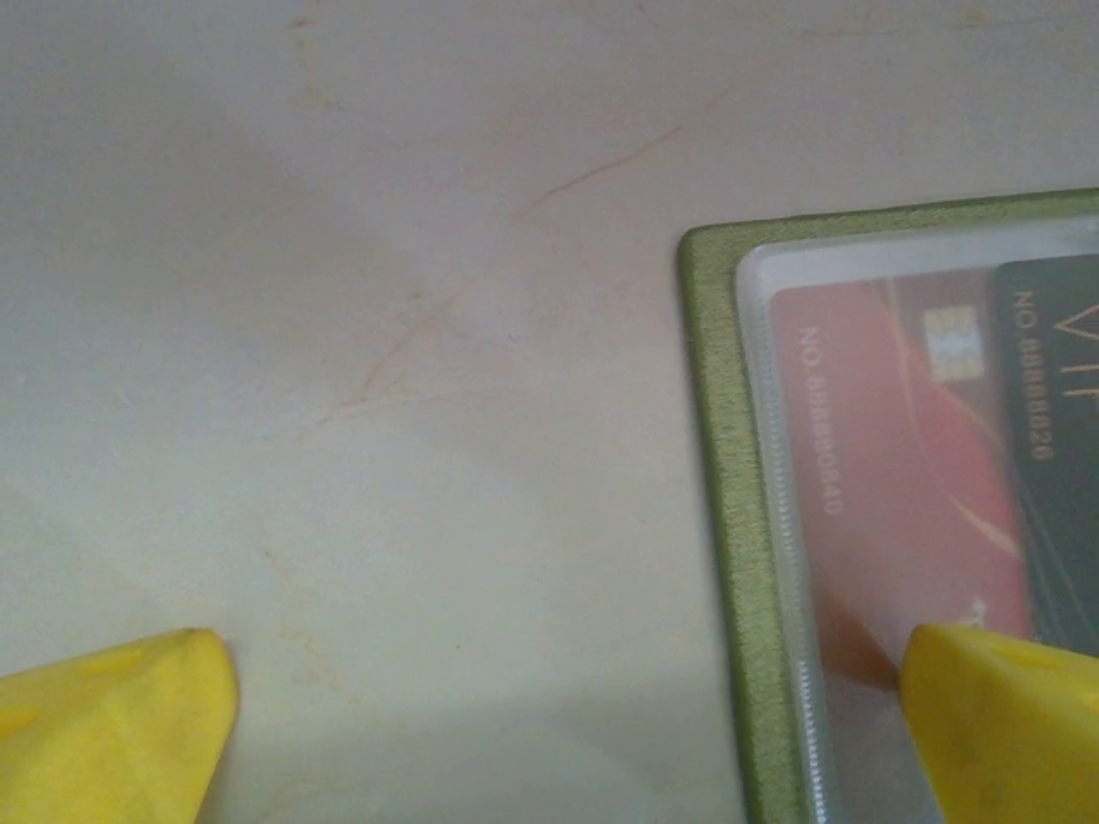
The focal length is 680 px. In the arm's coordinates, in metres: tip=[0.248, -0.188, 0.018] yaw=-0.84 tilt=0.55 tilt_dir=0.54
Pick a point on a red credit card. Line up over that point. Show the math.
Red credit card: pixel (893, 464)
Spot straight below the gripper: (556, 649)
Gap right in the picture ≈ 0.051 m
Gap up in the picture ≈ 0.027 m
Picture right, in the arm's axes = (cos(yaw), sin(yaw)) = (cos(-0.84), sin(-0.84)) = (0.667, -0.745)
Picture up, in the arm's axes = (-sin(yaw), cos(yaw)) = (0.745, 0.667)
Move = gap right · picture right + gap up · picture up = 0.051 · (0.667, -0.745) + 0.027 · (0.745, 0.667) = (0.054, -0.020) m
Target = tip + move = (0.248, -0.188) + (0.054, -0.020) = (0.302, -0.208) m
Length of the move = √(0.054² + (-0.020)²) = 0.058 m
Lined up before moving (within 0.02 m)? 0.058 ≥ 0.02, so no
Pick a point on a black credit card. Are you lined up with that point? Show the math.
Black credit card: pixel (1056, 412)
Spot straight below the gripper: (556, 649)
Gap right in the picture ≈ 0.077 m
Gap up in the picture ≈ 0.035 m
Picture right, in the arm's axes = (cos(yaw), sin(yaw)) = (cos(-0.84), sin(-0.84)) = (0.667, -0.745)
Picture up, in the arm's axes = (-sin(yaw), cos(yaw)) = (0.745, 0.667)
Move = gap right · picture right + gap up · picture up = 0.077 · (0.667, -0.745) + 0.035 · (0.745, 0.667) = (0.077, -0.034) m
Target = tip + move = (0.248, -0.188) + (0.077, -0.034) = (0.325, -0.222) m
Length of the move = √(0.077² + (-0.034)²) = 0.084 m
Lined up (within 0.02 m)? 0.084 ≥ 0.02, so no
